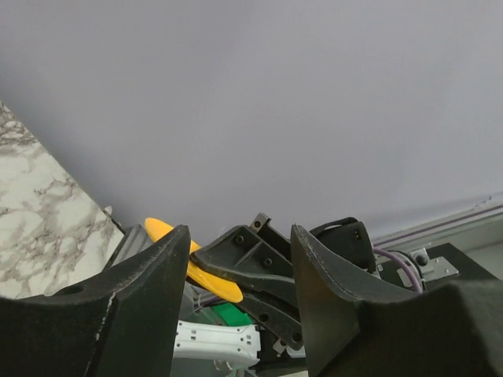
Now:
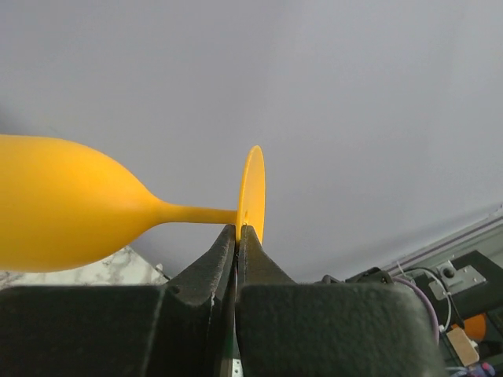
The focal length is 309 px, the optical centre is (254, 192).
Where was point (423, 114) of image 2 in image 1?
[438, 75]
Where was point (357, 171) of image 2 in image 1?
[351, 132]
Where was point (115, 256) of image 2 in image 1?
[53, 185]
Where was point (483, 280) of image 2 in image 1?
[456, 272]
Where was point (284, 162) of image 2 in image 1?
[270, 107]
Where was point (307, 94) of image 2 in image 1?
[313, 24]
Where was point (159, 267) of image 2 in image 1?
[107, 210]
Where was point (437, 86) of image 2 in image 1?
[463, 43]
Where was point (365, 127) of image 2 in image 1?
[370, 79]
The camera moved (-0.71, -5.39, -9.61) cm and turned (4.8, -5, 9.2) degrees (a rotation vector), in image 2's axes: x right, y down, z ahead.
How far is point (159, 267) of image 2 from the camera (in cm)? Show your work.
Match in image 1: (107, 210)
Lens distortion: small
Without the rotation = (107, 210) rotated by (-4.8, 5, -9.2) degrees = (144, 256)
Parallax in x = 144 − 159 = -15 px
Pixels from centre = 144 − 254 = -110 px
Depth = (focal length × move right − pixels from centre × move ahead) / parallax = (309 × (-0.71) − (-110) × (-9.61)) / (-15) = (-219.39 − 1057.1) / (-15) = -1276.49 / (-15) = 85.1 cm
